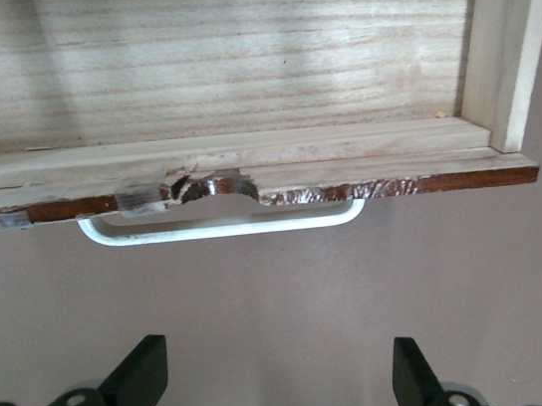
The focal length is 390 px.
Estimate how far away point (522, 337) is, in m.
0.477
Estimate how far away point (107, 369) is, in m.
0.429
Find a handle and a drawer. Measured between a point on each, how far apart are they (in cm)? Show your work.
Handle: pixel (108, 235), depth ≈ 21.7 cm
Drawer: pixel (141, 94), depth ≈ 21.7 cm
Offset across the image ≈ 8.2 cm
Depth offset = 21.7 - 21.7 = 0.0 cm
Distance = √(offset across the image² + depth offset²) = √(8.2² + 0.0²) = 8.2 cm
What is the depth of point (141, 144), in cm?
22.2
